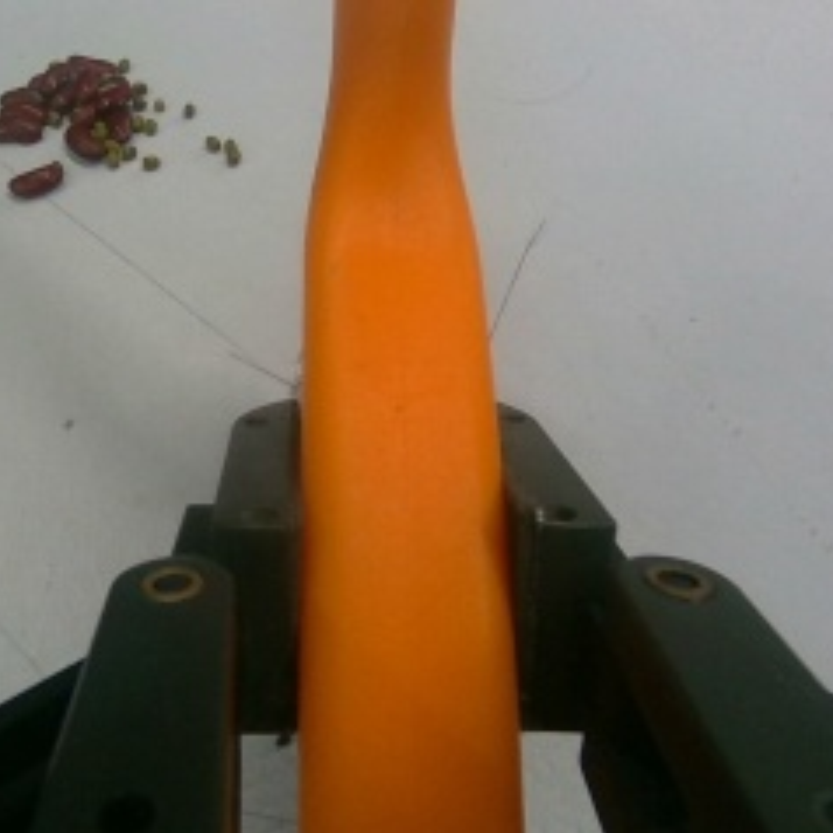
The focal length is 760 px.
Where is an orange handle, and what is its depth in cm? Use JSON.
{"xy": [411, 775], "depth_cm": 7.1}
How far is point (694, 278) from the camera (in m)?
0.228
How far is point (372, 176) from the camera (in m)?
0.104
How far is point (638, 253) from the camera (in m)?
0.232
